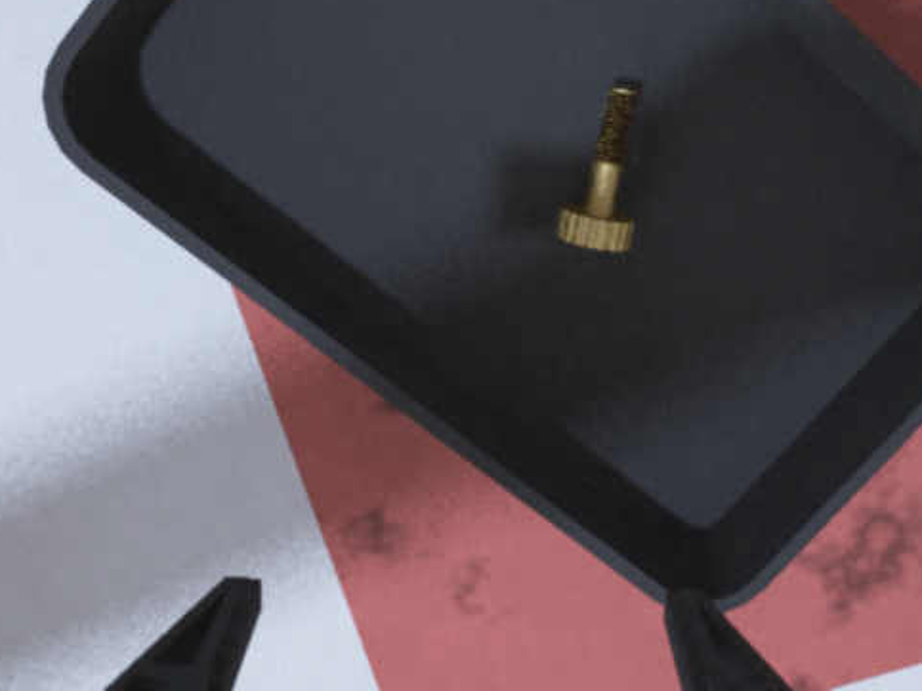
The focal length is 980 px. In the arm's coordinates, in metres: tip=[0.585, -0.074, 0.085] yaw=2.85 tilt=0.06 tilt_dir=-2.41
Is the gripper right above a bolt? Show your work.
Bolt: at (602, 186)
Going straight down, the gripper lands at: (459, 293)
Offset right in the image ≈ 0.034 m
Offset up in the image ≈ 0.033 m
Image right, in the arm's axes = (cos(yaw), sin(yaw)) = (cos(2.85), sin(2.85)) = (-0.958, 0.287)
Image up, in the arm's axes = (-sin(yaw), cos(yaw)) = (-0.287, -0.958)
Move = offset right × image right + offset up × image up = 0.034 × (-0.958, 0.287) + 0.033 × (-0.287, -0.958) = (-0.042, -0.022) m
Goal = tip + move = (0.585, -0.074) + (-0.042, -0.022) = (0.543, -0.096) m
Length of the move = √((-0.042)² + (-0.022)²) = 0.047 m
Lined up (within 0.02 m)? 0.047 ≥ 0.02, so no
